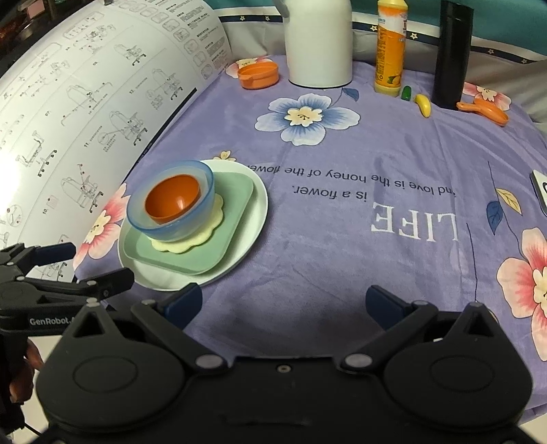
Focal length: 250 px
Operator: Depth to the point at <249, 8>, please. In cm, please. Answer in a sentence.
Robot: From the viewpoint of this photo, the point at <249, 8> is 49.8 centimeters away.
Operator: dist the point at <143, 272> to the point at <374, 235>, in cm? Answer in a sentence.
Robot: The distance separating the point at <143, 272> and the point at <374, 235> is roughly 25.2 centimeters.
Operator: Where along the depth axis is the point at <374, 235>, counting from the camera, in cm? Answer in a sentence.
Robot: The distance from the camera to the point at <374, 235> is 24.9 centimeters.
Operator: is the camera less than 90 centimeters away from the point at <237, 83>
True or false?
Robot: true
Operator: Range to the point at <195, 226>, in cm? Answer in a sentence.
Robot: The image puts the point at <195, 226> at a depth of 24.3 centimeters.
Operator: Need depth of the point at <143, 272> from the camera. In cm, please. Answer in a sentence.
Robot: The z-distance from the camera to the point at <143, 272> is 24.8 centimeters.
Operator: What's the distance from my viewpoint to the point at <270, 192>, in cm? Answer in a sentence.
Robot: Along the camera's viewing axis, the point at <270, 192> is 30.1 centimeters out.
